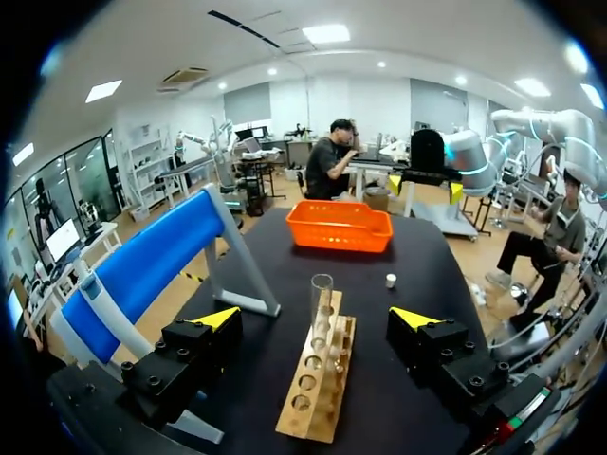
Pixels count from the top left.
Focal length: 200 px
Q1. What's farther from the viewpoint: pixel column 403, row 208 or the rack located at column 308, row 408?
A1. pixel column 403, row 208

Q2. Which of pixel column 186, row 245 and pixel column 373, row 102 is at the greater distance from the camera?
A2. I think pixel column 373, row 102.

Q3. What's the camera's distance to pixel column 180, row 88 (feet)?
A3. That's 9.2 feet.

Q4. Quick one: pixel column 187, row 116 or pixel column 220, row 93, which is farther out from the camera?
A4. pixel column 220, row 93

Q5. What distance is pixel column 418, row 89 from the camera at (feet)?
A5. 11.6 feet from the camera.

